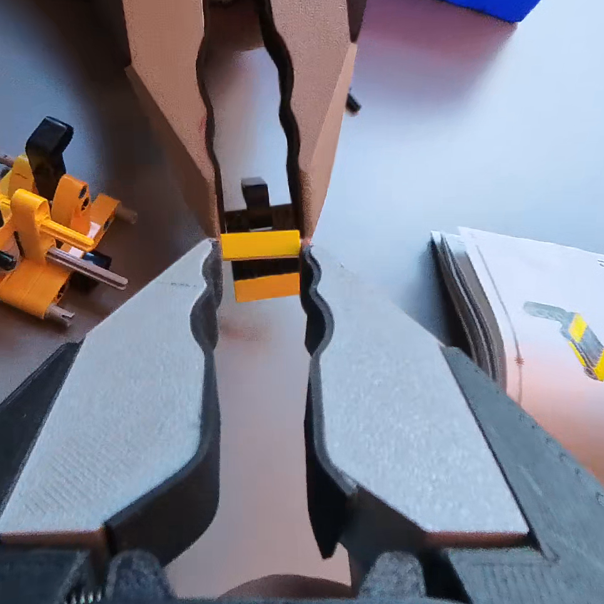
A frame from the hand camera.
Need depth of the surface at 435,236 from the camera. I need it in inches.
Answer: Around 9.4 in.
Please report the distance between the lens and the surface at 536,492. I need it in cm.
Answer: Its depth is about 7.2 cm.
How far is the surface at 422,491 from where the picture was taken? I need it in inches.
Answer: Close to 2.8 in.
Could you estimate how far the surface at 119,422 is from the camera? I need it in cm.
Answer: Its depth is about 7.7 cm.
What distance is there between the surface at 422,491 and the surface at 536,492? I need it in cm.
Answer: It comes to 1.6 cm.
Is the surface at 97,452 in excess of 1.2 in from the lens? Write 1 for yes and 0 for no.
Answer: 1
